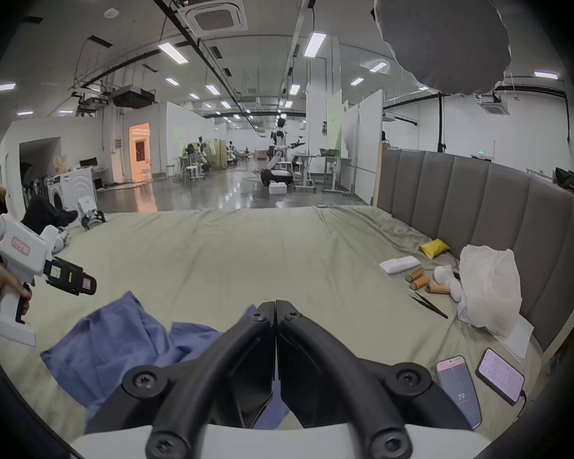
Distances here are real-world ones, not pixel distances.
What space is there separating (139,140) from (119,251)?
7.65 metres

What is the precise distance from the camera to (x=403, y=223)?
30.75 inches

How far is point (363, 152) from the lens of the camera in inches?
109.49

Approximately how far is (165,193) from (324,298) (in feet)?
14.97

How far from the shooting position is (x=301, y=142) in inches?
147.89

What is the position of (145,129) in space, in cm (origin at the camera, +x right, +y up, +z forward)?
(-527.4, 373.0, 497.8)

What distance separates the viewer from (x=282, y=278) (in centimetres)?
44.9

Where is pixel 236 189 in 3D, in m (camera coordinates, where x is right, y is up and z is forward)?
(-1.083, 0.855, 3.886)

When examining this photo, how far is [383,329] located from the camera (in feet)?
0.98

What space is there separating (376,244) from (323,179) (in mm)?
4338

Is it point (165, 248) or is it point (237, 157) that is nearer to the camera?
point (165, 248)

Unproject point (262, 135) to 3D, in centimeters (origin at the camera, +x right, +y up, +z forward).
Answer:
(-88.3, 352.9, 636.6)

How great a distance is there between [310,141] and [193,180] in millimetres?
3732

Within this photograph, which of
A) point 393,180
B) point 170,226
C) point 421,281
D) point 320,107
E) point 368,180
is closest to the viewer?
point 421,281

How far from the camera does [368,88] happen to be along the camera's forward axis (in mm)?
5470

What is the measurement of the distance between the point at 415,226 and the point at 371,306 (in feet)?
1.81

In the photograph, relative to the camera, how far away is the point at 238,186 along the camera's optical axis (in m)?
4.16

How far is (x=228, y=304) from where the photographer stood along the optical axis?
35.5 centimetres

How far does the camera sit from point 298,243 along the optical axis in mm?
621

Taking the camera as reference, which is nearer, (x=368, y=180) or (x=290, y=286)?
(x=290, y=286)

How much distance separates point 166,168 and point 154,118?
6.772 ft

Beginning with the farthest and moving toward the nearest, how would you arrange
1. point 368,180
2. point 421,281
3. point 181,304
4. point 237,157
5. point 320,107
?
point 237,157, point 320,107, point 368,180, point 421,281, point 181,304

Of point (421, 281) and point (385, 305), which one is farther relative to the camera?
point (421, 281)
